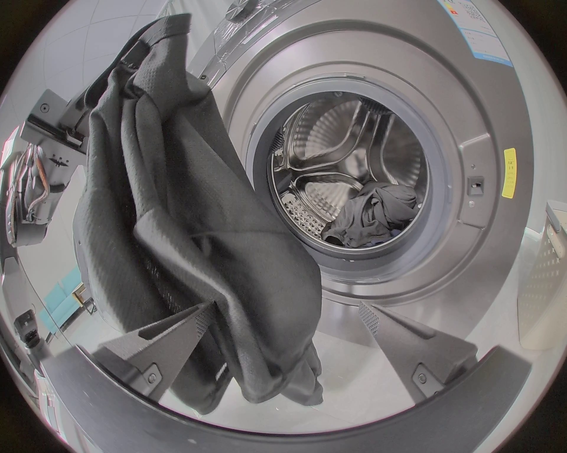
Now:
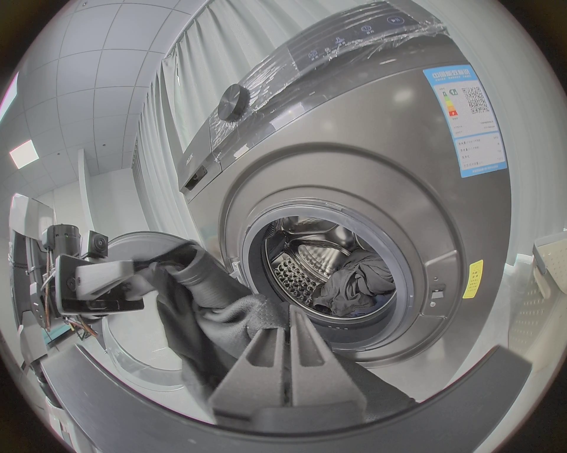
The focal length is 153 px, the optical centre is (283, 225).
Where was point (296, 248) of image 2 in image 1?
[302, 187]
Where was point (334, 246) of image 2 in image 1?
[344, 179]
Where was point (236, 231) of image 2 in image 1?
[238, 141]
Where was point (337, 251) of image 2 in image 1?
[348, 187]
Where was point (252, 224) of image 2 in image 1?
[259, 120]
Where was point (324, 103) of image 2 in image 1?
out of view
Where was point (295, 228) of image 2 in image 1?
[302, 164]
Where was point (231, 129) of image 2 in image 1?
[239, 27]
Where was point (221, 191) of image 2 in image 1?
[224, 95]
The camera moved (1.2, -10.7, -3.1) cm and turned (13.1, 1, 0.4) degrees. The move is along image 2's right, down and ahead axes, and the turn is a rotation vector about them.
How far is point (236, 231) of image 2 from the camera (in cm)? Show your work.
Match in image 1: (238, 141)
Lens distortion: too large to triangulate
Depth ≈ 31.5 cm
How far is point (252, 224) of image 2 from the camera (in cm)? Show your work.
Match in image 1: (259, 120)
Lens distortion: too large to triangulate
Depth ≈ 26.8 cm
